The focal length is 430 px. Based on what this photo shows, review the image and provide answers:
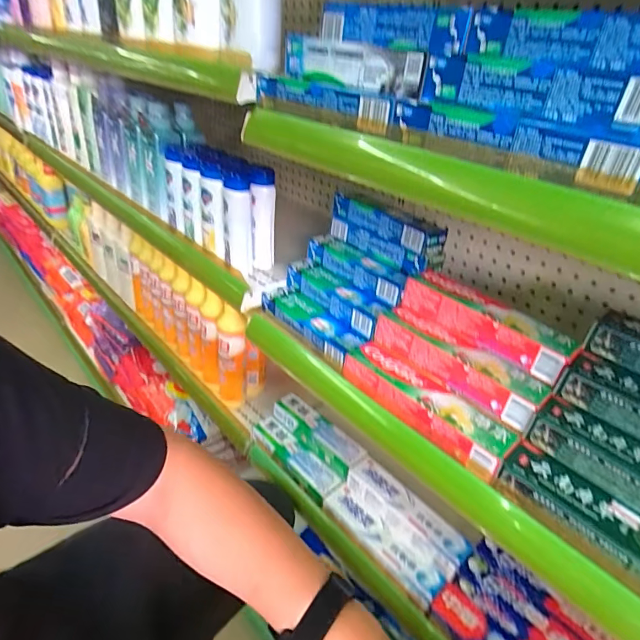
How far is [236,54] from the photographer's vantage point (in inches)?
19.49

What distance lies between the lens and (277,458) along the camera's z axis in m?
0.742

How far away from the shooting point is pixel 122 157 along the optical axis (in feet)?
2.795

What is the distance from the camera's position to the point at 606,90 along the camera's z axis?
0.954 ft

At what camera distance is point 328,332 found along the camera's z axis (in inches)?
22.34

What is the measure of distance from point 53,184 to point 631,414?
168.6 cm

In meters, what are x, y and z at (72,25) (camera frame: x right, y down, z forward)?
(-0.478, -0.568, 0.836)

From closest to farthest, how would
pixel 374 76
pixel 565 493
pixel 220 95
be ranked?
pixel 565 493 < pixel 374 76 < pixel 220 95

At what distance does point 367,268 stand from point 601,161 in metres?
0.355

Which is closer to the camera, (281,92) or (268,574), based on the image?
(268,574)

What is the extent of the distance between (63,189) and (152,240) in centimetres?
88.3

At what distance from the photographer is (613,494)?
369mm

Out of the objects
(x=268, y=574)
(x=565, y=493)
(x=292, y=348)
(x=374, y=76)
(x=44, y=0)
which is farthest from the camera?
(x=44, y=0)

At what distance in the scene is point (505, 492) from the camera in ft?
1.316

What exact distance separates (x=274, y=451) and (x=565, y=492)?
18.93 inches

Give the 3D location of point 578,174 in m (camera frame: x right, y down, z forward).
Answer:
(0.171, -0.096, 0.275)

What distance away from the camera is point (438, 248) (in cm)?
56.6

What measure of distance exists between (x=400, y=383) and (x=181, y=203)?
48.5cm

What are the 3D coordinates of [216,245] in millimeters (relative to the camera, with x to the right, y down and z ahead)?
(-163, -118, 677)

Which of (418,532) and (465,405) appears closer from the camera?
(465,405)

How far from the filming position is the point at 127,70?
727 mm

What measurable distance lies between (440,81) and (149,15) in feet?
1.558

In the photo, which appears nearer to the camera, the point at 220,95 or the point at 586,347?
the point at 586,347
